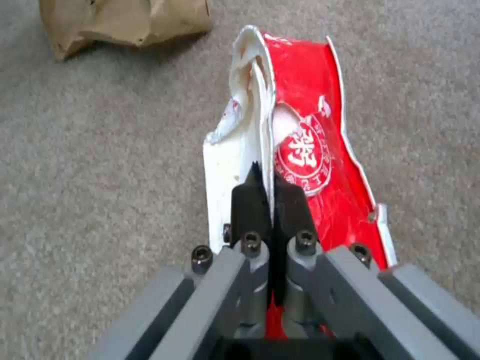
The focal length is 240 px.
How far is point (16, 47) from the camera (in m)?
0.248
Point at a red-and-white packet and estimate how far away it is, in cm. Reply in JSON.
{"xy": [305, 145], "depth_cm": 14.6}
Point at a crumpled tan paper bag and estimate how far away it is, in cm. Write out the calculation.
Position in the image: (120, 20)
Opposite edges: (45, 30), (209, 30)
Apparent size = 209 - 45 = 164 px
True size ≈ 15.3 cm
Distance = focal length · true size / apparent size = 240 · 15.3 / 164 = 22.4 cm
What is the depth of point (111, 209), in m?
0.162
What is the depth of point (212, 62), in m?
0.220
